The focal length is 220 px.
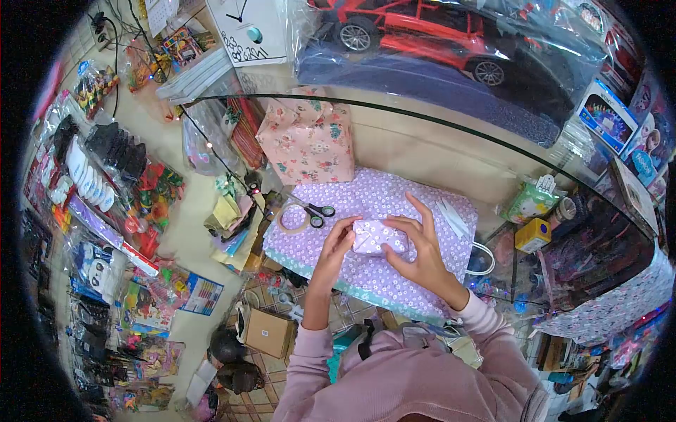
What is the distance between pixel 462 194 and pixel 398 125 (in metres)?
0.26

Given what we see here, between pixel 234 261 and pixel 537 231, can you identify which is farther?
pixel 234 261

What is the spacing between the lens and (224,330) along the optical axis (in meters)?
1.09

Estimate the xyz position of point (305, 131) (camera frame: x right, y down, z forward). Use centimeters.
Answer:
(-10.0, -16.5, 43.3)

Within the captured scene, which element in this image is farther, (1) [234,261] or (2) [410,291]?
(1) [234,261]

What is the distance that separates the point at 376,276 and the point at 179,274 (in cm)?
94.4

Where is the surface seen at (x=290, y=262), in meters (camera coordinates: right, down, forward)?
(-0.153, 0.134, 0.514)

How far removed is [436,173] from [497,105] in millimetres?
447

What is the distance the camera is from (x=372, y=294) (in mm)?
462

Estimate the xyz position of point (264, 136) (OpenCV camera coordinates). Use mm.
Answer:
(-201, -165, 447)

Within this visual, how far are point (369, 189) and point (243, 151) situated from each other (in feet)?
1.33

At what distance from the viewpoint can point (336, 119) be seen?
1.405 feet

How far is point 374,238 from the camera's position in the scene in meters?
0.35

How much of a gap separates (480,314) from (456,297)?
0.268 feet

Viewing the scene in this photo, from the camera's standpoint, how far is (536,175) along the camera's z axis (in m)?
0.35

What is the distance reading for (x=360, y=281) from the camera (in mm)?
473

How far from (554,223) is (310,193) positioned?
2.238 ft

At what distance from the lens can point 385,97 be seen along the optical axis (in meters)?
0.15

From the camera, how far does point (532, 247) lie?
42.5 centimetres

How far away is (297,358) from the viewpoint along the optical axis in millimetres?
355
